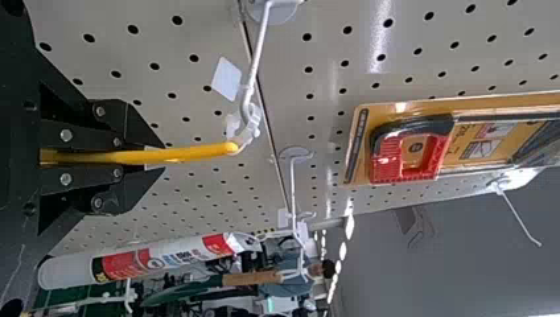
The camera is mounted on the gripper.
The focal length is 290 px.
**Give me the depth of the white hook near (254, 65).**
143 millimetres

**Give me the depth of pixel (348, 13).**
192 millimetres

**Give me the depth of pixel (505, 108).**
257 millimetres

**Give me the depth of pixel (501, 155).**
313 millimetres

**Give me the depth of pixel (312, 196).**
412 millimetres

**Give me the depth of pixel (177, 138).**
270 millimetres

